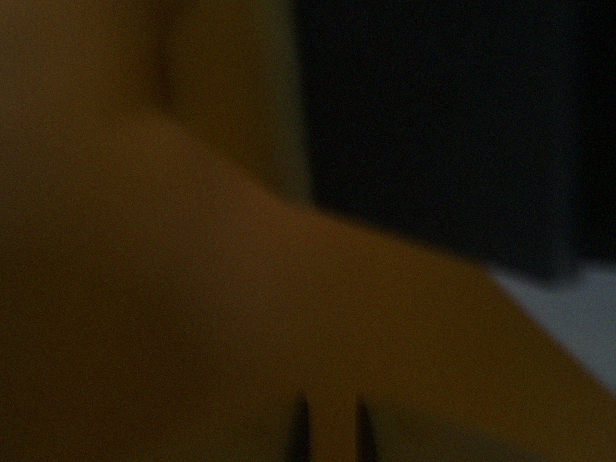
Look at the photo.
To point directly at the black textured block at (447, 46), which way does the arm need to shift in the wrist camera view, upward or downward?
up
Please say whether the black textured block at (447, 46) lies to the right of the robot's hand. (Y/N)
Y.
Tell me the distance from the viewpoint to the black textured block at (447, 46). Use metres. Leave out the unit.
0.066
